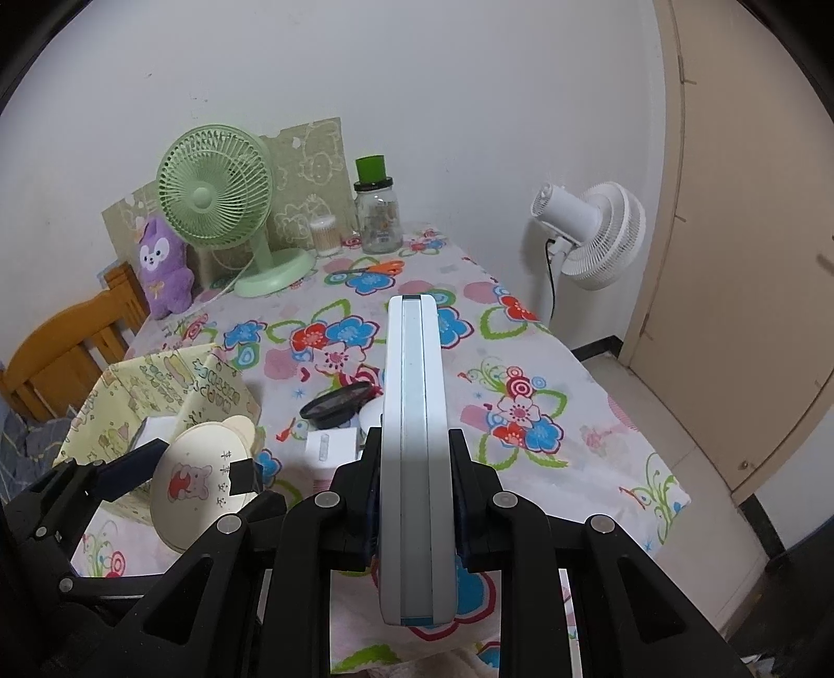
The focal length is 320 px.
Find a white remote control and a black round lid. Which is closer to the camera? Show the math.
White remote control: at (415, 444), depth ≈ 9.1 cm
Black round lid: at (339, 402), depth ≈ 28.1 cm
Depths: 9.1 < 28.1
Answer: white remote control
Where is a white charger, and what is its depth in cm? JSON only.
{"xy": [331, 446], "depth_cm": 25.0}
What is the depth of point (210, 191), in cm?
35.1
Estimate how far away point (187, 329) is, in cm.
47.5
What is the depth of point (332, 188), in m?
0.602
